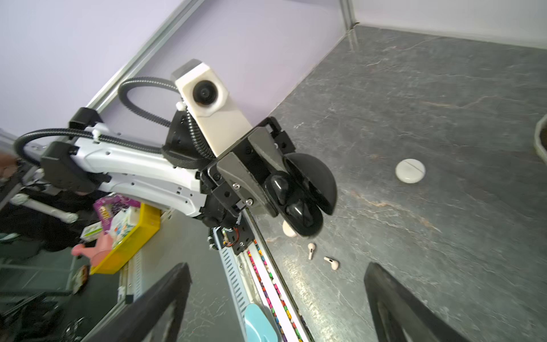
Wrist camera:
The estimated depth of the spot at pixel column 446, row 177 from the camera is 370 mm.
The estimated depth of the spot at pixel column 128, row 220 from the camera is 694 mm.
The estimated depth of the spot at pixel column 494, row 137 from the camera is 360 mm.
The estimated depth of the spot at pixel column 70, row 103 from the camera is 516 mm.
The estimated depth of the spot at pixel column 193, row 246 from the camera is 627 mm.
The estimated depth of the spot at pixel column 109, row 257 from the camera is 718 mm.
